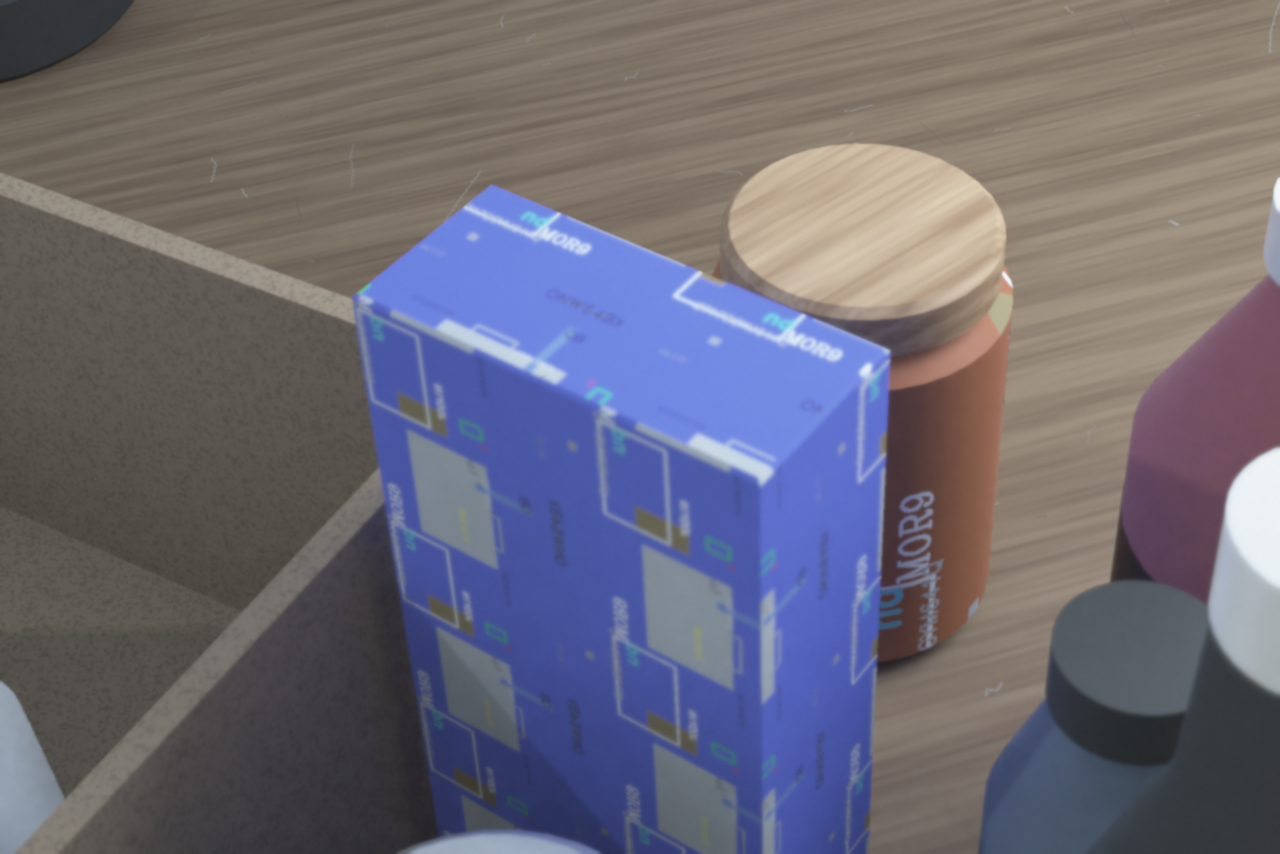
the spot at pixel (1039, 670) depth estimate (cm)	56.5
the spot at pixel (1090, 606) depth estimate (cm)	38.7
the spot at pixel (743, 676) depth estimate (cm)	38.7
